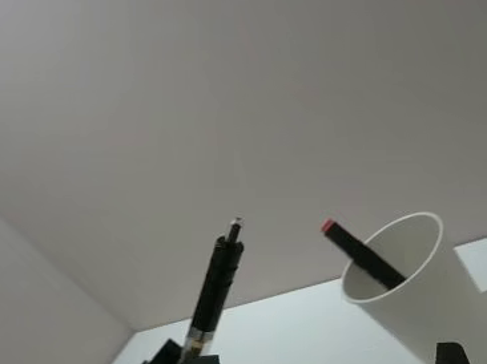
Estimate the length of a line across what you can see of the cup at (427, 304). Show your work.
True size ~ 7.0 cm
Endpoints: (385, 328), (472, 280)
Size in pixels = sqrt((472 - 385)**2 + (328 - 280)**2) = 99 px
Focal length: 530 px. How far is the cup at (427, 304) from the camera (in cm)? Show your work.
Distance from the camera = focal length * true size / size in pixels = 530 * 7.0 / 99 = 37.5 cm
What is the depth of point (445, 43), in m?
0.40
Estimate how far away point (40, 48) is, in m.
0.56
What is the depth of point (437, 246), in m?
0.35
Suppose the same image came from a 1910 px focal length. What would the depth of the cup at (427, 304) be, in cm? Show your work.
Distance from the camera = focal length * true size / size in pixels = 1910 * 7.0 / 99 = 135.1 cm
